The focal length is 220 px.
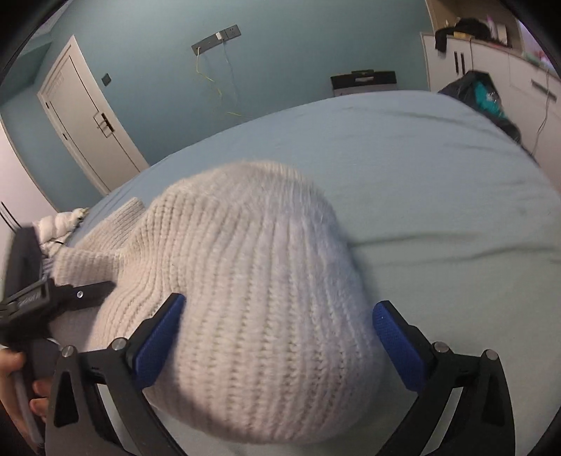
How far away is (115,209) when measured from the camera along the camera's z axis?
53.0cm

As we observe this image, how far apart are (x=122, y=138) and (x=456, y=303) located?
215.4cm

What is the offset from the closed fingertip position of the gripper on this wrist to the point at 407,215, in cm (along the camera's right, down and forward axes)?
(12.3, -6.0, 6.0)

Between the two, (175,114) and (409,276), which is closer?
(409,276)

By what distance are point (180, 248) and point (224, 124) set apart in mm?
1500

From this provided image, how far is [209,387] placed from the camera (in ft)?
0.228

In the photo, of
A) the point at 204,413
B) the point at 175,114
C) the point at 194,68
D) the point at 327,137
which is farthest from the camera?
the point at 175,114

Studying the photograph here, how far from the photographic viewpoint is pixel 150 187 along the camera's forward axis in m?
0.490

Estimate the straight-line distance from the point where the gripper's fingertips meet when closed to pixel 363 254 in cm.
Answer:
8.8

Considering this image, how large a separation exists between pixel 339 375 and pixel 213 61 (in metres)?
1.566

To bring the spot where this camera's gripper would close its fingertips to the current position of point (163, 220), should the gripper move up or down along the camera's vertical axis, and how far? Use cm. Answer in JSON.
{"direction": "up", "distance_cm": 4.9}

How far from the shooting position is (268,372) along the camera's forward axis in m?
0.073

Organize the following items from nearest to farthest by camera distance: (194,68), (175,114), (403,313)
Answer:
(403,313), (194,68), (175,114)

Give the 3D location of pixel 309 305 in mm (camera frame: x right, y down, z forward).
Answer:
(12, 31, 97)

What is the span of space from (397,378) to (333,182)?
0.215 metres

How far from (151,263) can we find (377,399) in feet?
0.573

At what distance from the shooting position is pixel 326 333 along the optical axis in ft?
0.293

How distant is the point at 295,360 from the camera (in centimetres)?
7.7

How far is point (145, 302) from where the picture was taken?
0.103 meters

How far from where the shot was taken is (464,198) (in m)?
0.176

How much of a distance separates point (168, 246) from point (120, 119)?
1.947m

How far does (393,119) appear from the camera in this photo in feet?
1.082

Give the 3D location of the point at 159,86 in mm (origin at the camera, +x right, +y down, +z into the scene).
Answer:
(-884, -1088, 1056)

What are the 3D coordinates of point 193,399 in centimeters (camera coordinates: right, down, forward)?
(-3.9, 6.9, 6.8)

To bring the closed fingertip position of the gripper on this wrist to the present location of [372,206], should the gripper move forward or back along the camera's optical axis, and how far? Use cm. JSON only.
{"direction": "forward", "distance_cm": 8.1}

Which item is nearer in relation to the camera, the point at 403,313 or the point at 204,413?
the point at 204,413

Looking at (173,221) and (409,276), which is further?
(409,276)
